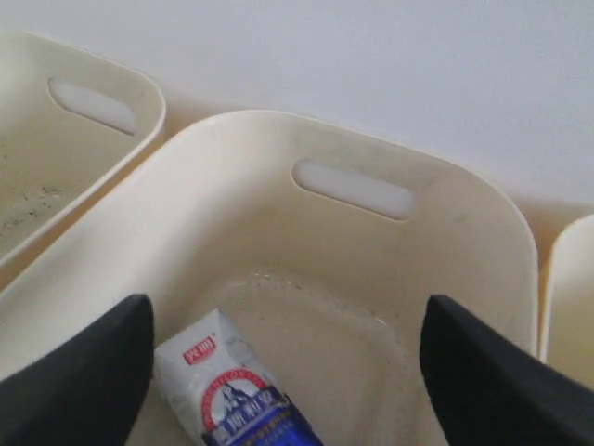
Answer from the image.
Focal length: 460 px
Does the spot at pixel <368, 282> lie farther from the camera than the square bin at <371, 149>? Yes
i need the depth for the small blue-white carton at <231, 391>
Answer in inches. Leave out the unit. 9.0
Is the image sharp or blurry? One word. Blurry
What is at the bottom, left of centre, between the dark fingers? A white and blue package with red markings
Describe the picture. Two dark gripper fingers reach over a cream-coloured bin holding a white, blue and red package, with similar bins on either side and a pale wall behind.
